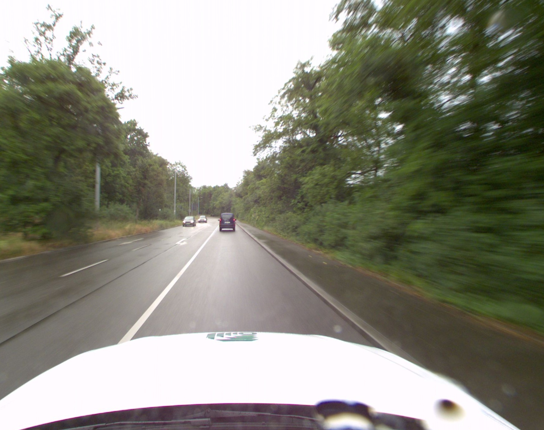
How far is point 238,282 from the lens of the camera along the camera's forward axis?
7215 millimetres

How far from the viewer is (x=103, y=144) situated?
12.8 metres

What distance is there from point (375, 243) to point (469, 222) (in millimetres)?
2699

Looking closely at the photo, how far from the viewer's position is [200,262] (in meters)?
9.88

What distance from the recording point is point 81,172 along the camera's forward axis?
28.7 meters

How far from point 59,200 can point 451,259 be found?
13493mm

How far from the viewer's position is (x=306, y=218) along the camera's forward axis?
17.4m

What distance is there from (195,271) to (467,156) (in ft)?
21.6

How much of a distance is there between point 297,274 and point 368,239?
2.95 metres

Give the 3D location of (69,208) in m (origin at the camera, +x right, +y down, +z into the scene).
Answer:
(-9.61, -0.31, 13.38)

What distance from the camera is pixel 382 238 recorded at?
8.77 m

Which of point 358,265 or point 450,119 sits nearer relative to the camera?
point 450,119

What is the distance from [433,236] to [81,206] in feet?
48.0

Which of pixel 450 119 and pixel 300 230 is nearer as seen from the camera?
pixel 450 119

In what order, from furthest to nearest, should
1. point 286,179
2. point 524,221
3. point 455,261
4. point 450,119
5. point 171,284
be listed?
1. point 286,179
2. point 450,119
3. point 171,284
4. point 455,261
5. point 524,221

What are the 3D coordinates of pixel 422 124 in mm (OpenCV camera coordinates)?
(3625, -2216, 8329)

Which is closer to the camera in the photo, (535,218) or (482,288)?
(535,218)

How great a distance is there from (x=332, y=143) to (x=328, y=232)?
923cm

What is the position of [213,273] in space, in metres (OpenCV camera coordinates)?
(-1.61, 1.55, 8.15)

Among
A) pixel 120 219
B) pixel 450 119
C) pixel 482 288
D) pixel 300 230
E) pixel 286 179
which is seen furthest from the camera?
pixel 120 219

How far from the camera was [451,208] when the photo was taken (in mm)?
6218

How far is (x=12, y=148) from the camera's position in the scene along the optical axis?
34.5 ft

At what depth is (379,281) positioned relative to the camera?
7.38 m
